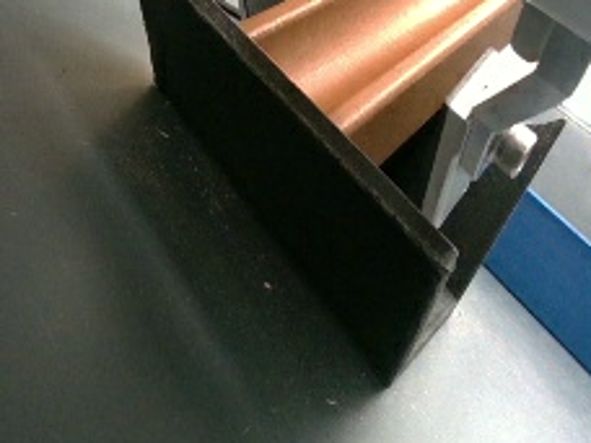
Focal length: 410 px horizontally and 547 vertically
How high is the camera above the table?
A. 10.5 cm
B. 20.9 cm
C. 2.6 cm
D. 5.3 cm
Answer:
D
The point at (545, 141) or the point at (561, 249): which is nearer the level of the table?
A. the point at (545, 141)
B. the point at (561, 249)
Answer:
B
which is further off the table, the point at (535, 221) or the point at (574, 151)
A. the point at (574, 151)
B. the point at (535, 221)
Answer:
A
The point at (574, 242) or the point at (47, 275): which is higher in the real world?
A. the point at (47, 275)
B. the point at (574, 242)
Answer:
B
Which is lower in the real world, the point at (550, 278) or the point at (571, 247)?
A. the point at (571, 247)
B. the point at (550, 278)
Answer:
B
